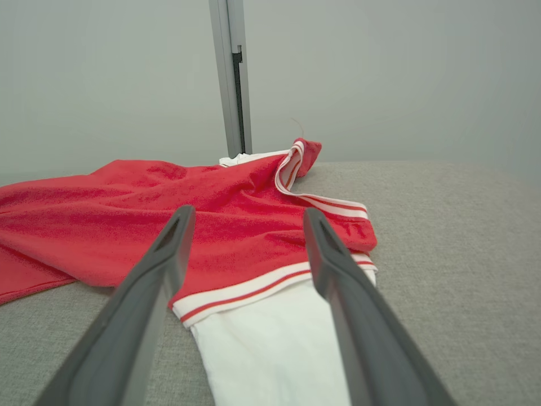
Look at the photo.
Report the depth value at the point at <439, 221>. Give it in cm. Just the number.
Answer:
28.1
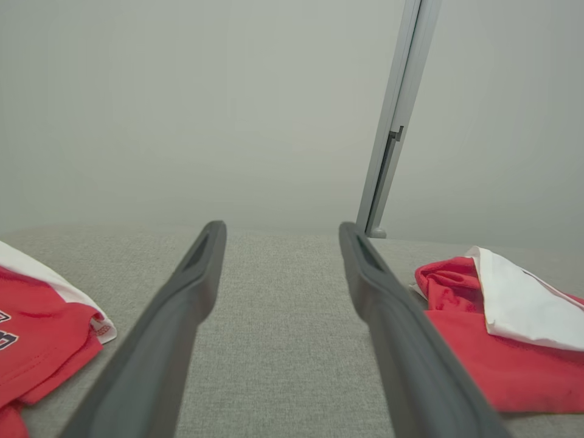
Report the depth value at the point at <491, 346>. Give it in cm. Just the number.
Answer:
25.1
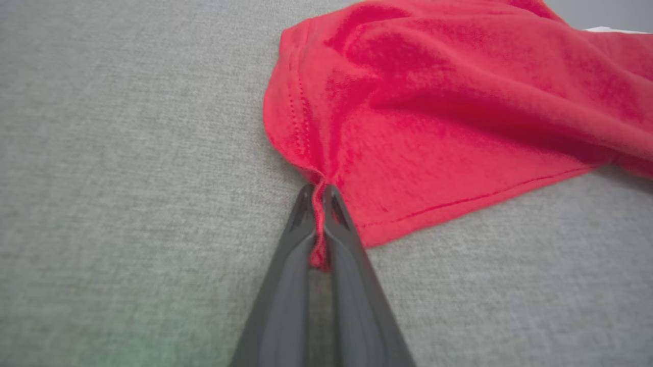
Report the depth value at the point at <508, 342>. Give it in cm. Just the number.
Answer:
7.9
